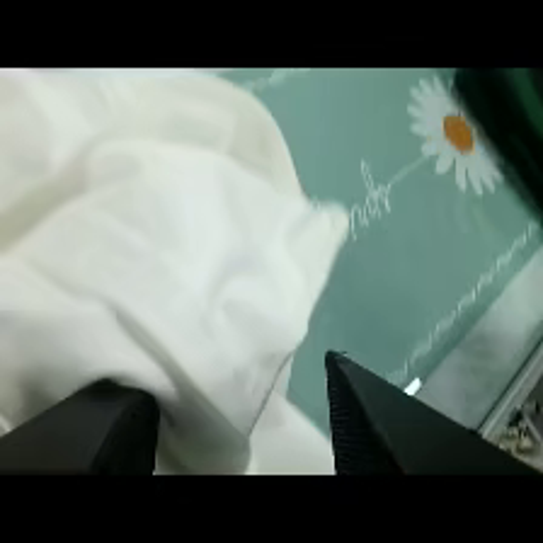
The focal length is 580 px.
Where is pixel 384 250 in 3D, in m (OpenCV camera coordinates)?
(0.092, -0.021, 0.408)

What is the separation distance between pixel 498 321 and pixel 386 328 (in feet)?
0.399

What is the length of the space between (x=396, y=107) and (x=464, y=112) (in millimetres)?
87

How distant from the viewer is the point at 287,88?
401 millimetres

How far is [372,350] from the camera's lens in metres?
0.377

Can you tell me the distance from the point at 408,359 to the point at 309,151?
0.156m

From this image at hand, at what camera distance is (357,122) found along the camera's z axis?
43.0 centimetres

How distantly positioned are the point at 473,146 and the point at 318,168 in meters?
0.184

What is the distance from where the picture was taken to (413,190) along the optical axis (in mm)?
443

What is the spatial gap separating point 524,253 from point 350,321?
0.217 metres

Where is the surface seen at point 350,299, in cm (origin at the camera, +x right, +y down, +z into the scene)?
(6.3, 1.2, 37.9)

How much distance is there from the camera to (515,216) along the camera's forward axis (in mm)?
506

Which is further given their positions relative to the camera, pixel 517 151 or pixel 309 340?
pixel 517 151

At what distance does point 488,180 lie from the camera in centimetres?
50.0

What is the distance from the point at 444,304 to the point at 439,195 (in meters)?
0.091

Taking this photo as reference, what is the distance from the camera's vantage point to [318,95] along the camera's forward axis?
1.364 ft

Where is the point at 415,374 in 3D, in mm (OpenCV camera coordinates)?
(109, 63, 392)

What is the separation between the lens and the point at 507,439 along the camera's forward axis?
420 mm

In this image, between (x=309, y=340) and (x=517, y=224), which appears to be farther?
(x=517, y=224)

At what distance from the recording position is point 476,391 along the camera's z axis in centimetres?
42.0
